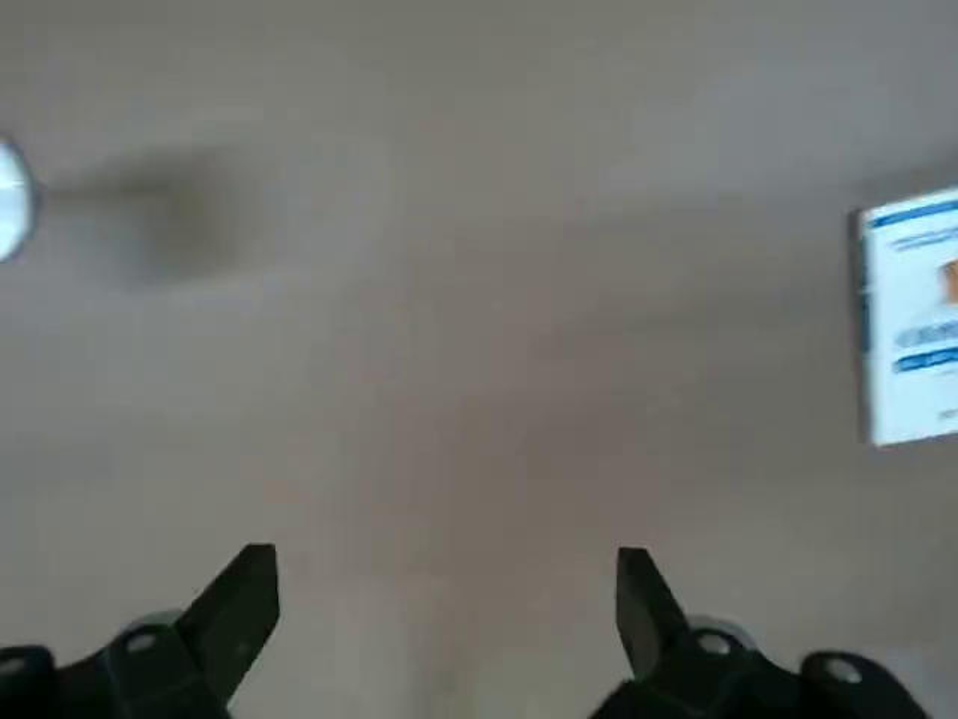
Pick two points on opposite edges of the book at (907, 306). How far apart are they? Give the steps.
True size ≈ 23.9 cm
Endpoints: (907, 199), (907, 441)
Size in pixels = 441 - 199 = 242 px
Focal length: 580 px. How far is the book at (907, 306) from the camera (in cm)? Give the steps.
Distance = focal length × true size / size in pixels = 580 × 23.9 / 242 = 57.3 cm
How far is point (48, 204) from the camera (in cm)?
51.7
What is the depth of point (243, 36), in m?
0.492
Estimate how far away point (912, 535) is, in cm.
63.3
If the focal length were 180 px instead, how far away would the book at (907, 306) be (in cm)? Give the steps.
Distance = focal length × true size / size in pixels = 180 × 23.9 / 242 = 17.8 cm
